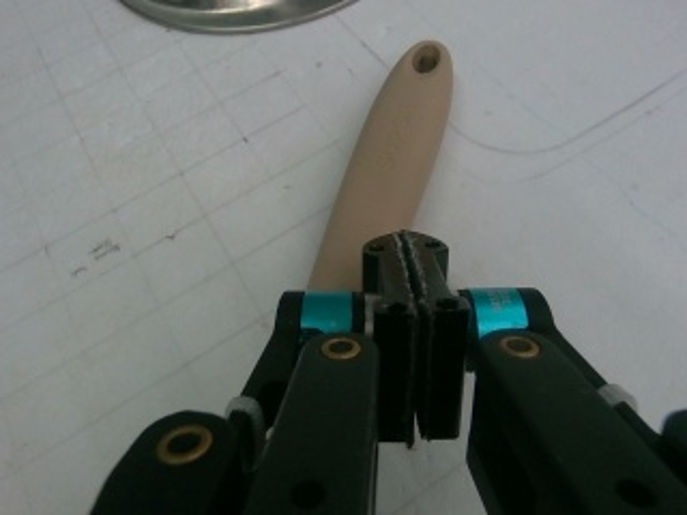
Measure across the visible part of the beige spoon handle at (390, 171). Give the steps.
True size ≈ 2.2 cm
Edges: (353, 157), (426, 184)
Size in pixels = √((426 − 353)² + (184 − 157)²) = 78 px
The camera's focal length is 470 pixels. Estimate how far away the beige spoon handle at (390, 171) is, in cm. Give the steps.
Distance = focal length × true size / size in pixels = 470 × 2.2 / 78 = 13.3 cm
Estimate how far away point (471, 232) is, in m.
0.133
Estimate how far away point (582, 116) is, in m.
0.147
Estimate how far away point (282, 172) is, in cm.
14.7
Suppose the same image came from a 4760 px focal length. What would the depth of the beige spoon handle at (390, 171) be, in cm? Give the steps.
Distance = focal length × true size / size in pixels = 4760 × 2.2 / 78 = 134.3 cm
